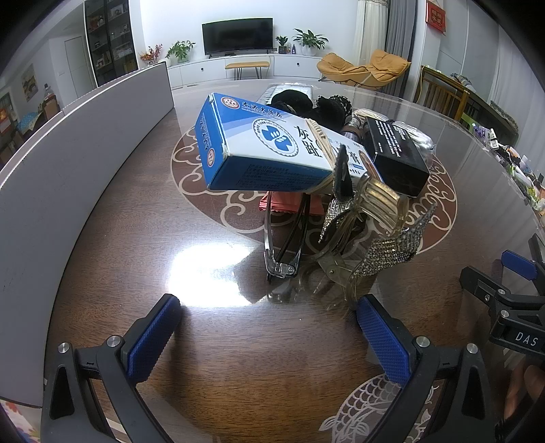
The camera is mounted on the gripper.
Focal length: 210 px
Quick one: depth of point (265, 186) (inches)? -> About 3.5 inches
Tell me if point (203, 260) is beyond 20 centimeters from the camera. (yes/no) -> No
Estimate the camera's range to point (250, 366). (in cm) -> About 8.9 centimeters
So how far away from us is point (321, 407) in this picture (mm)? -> About 75 millimeters
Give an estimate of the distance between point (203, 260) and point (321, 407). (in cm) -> About 10.7 centimeters
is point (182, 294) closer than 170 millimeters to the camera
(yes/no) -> Yes
